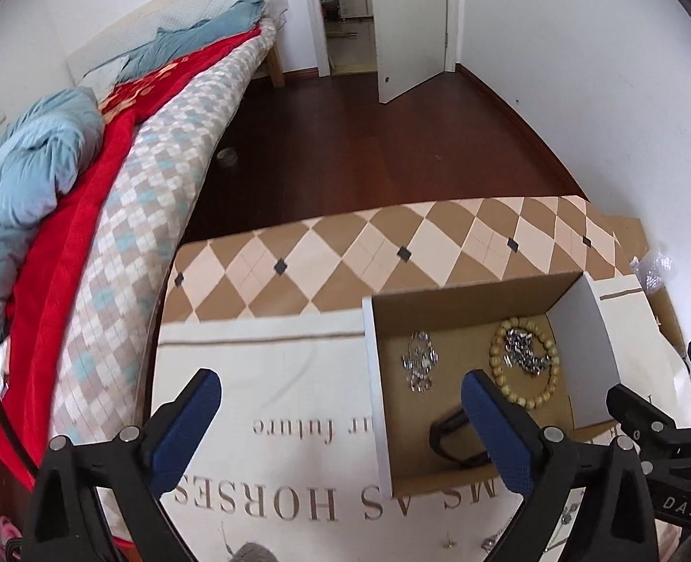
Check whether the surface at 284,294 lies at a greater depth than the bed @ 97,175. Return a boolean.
False
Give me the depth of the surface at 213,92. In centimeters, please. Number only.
60.2
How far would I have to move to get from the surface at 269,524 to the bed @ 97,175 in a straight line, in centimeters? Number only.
56.2
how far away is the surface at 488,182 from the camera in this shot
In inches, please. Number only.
38.2
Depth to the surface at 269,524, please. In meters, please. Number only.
0.166
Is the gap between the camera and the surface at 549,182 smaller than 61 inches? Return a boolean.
True
